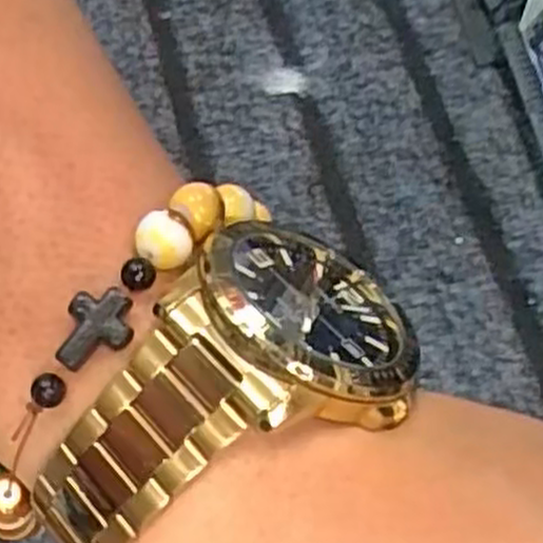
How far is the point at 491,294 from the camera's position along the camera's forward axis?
0.231 meters

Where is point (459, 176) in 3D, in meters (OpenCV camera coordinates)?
(0.051, -0.025, 0.248)

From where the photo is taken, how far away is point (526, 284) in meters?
0.235

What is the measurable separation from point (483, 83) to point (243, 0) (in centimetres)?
7.6

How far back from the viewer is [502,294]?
232mm

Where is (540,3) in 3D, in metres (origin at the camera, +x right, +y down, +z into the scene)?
(0.069, -0.069, 0.246)

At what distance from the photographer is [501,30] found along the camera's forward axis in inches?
10.26

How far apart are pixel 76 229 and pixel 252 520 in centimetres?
5.8

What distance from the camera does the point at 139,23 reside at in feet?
0.872

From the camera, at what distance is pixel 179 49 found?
261 mm

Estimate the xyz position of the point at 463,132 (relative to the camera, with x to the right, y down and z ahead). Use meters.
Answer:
(0.053, -0.038, 0.257)

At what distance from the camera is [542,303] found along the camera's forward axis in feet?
0.761

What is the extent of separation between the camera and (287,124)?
0.822 feet

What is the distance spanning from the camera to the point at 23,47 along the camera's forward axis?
159mm
